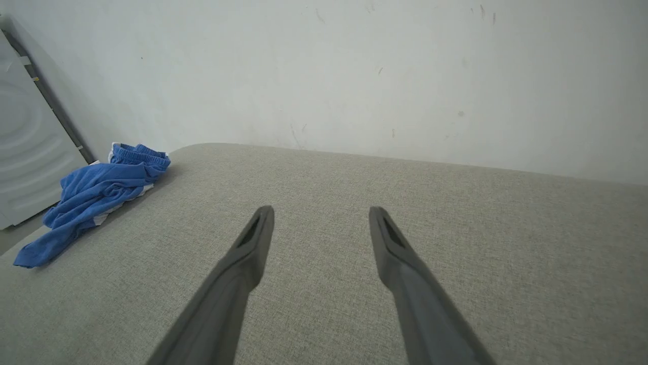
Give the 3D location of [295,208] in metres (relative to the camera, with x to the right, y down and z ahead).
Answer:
(-0.034, 0.034, 0.313)

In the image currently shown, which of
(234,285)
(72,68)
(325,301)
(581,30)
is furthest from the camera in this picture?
(72,68)

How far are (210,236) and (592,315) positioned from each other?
1.143 ft

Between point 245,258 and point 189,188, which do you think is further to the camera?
point 189,188

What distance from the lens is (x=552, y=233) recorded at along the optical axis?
0.235 metres

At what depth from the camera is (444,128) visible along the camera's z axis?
481 millimetres

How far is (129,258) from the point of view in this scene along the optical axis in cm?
28.5

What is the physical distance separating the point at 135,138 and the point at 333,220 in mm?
1160

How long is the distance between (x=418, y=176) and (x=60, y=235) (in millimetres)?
496

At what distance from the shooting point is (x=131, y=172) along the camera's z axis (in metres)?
0.386

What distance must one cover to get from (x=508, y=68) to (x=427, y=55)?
0.127 m

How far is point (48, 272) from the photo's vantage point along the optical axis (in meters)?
0.298

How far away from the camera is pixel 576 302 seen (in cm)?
17.7

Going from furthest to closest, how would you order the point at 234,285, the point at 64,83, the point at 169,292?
the point at 64,83
the point at 169,292
the point at 234,285

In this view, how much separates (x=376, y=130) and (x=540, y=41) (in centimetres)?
29.7

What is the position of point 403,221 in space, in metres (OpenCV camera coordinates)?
(0.087, 0.044, 0.272)

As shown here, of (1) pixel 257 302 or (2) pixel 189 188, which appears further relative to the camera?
(2) pixel 189 188

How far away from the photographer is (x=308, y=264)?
23.8 cm

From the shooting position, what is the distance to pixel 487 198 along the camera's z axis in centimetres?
29.4

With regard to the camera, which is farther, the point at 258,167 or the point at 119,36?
the point at 119,36

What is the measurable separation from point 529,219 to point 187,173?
1.664 feet

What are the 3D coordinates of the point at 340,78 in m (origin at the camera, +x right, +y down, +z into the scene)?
(0.036, -0.212, 0.521)

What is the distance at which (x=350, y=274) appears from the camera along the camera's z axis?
8.79 inches
